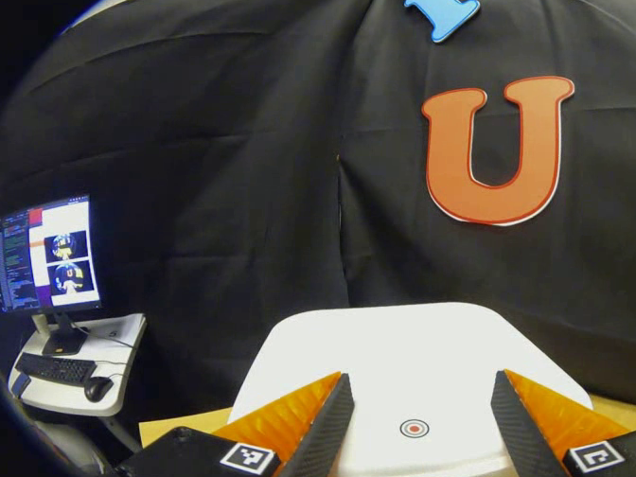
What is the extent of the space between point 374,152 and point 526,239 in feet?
1.41

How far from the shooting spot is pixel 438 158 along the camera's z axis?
0.52 m

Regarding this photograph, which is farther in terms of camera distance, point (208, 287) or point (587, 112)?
point (208, 287)

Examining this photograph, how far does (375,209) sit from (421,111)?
0.906 feet

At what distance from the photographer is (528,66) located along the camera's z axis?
0.33 metres

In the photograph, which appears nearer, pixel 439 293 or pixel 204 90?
pixel 439 293

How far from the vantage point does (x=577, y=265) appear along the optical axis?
292 mm

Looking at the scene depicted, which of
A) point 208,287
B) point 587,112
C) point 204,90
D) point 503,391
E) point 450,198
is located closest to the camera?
point 503,391

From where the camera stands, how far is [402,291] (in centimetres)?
64.6

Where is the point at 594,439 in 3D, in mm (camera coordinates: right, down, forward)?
(81, 77, 45)

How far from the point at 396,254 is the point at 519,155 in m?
0.36

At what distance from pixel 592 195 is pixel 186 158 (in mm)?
869

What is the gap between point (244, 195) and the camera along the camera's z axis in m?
0.79

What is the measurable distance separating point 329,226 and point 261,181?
23.4cm

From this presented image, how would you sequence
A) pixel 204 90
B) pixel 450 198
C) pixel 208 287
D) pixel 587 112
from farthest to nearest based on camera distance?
1. pixel 208 287
2. pixel 204 90
3. pixel 450 198
4. pixel 587 112

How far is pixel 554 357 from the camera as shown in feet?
1.10

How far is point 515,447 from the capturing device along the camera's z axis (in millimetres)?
75

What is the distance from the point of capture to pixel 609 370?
24.3cm

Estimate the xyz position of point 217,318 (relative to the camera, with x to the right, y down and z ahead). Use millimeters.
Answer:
(-315, 251, 844)

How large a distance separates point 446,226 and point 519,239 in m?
0.15

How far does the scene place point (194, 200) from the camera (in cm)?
77.1

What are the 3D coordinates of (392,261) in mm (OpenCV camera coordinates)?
(166, 59, 663)

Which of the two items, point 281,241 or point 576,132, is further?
point 281,241
